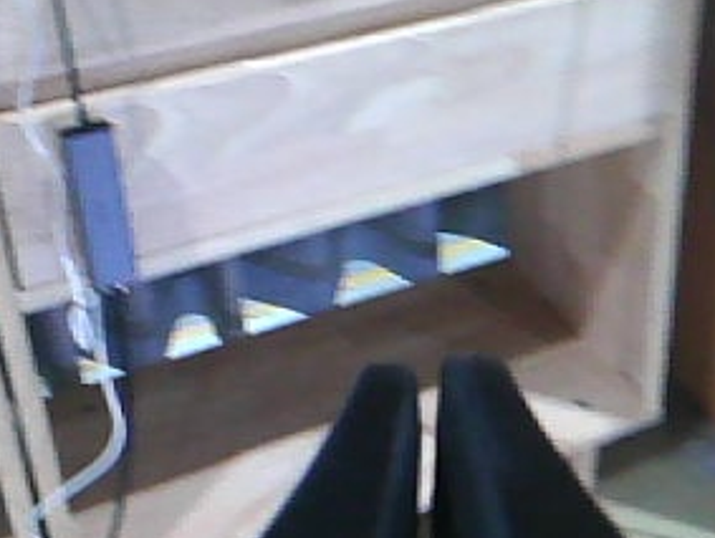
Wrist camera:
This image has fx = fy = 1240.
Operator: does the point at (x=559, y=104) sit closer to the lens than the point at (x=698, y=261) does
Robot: Yep
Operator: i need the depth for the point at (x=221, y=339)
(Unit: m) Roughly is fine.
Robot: 1.4 meters
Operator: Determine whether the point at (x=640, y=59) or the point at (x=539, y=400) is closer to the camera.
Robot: The point at (x=640, y=59)
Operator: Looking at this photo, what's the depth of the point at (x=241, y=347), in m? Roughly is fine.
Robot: 1.4 meters
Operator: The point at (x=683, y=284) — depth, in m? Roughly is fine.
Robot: 1.4 meters
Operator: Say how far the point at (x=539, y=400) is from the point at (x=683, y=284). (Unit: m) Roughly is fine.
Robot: 0.2 meters
